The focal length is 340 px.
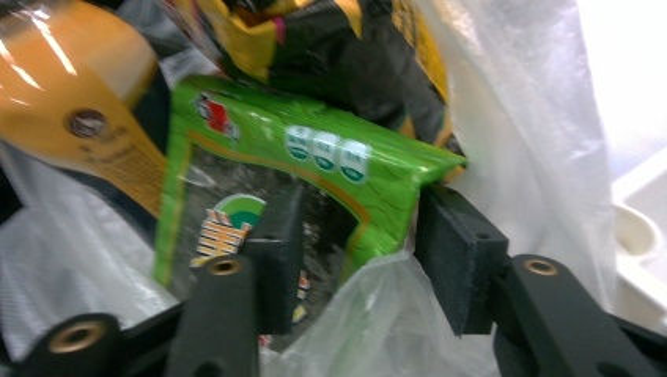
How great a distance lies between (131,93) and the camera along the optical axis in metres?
0.118

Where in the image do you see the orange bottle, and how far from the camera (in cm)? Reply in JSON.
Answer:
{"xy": [70, 95], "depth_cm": 10.6}

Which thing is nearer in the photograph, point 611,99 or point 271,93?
point 271,93

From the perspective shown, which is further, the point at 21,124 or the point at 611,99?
the point at 611,99

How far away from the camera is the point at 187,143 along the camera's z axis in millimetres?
126

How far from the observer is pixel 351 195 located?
9.1 cm

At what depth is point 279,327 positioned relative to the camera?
7.4 centimetres

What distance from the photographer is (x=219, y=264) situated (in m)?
0.069

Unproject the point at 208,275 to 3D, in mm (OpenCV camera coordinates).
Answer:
(-24, 17, 65)

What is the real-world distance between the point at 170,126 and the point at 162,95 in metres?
0.015

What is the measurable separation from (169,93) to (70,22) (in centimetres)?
3.4

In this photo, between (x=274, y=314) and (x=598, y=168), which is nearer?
(x=274, y=314)

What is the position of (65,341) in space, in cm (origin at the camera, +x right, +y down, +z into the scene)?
(-4.2, 2.4, 5.4)

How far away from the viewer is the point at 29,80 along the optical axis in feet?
0.334

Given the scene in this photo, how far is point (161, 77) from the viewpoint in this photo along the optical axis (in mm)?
123

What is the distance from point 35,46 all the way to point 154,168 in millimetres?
53

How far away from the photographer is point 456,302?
75mm
